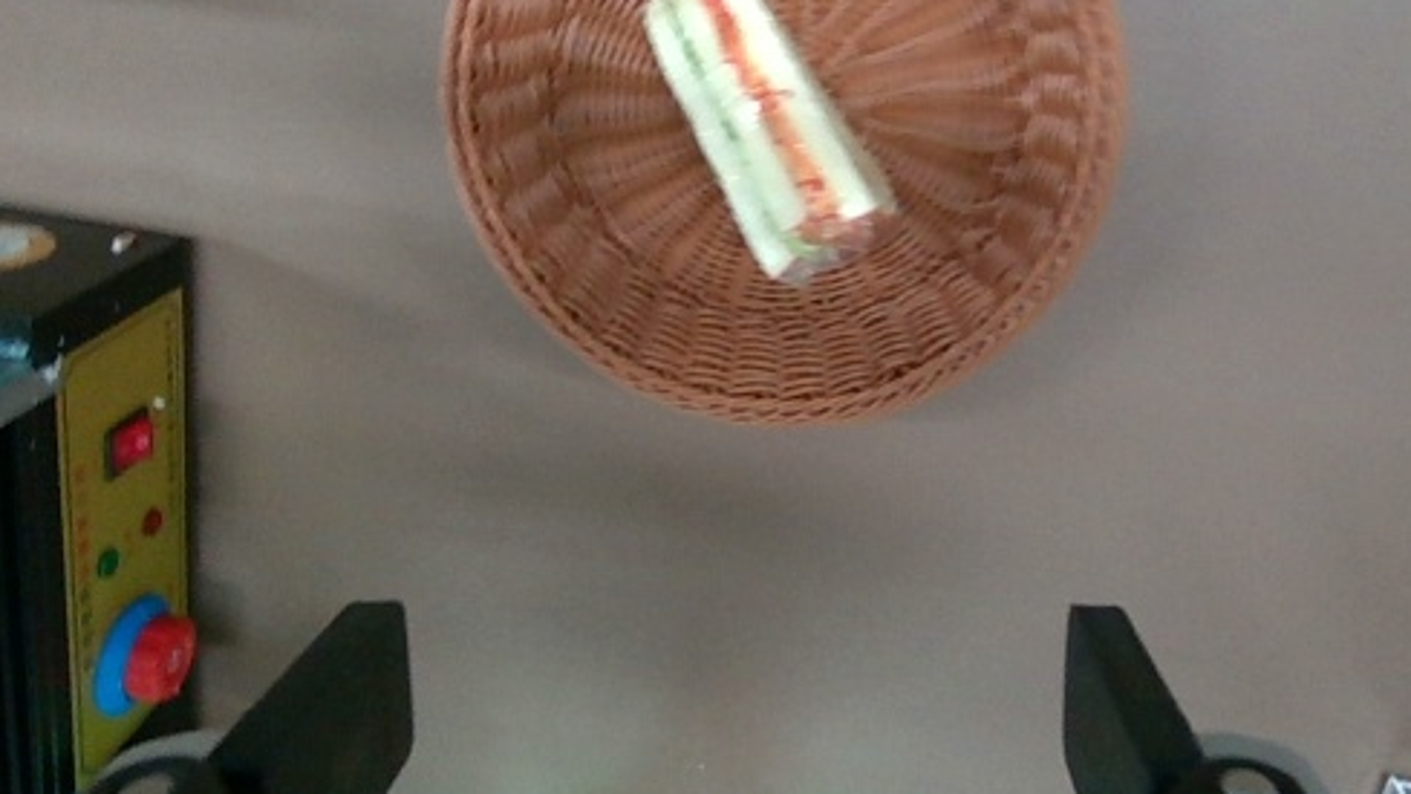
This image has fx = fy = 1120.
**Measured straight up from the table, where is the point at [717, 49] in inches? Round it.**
Its height is 3 in.

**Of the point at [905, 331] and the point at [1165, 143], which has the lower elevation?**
The point at [1165, 143] is lower.

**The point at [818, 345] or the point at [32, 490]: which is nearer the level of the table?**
It's the point at [818, 345].

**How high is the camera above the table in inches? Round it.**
The camera is at 21 in.

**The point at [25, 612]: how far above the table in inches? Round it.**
Its height is 5 in.

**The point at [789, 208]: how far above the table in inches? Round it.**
Its height is 5 in.

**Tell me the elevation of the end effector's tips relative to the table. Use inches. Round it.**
The tips are 15 in up.

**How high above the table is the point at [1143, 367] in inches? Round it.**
Its height is 0 in.

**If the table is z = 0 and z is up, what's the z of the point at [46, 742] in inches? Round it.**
It's 5 in up.

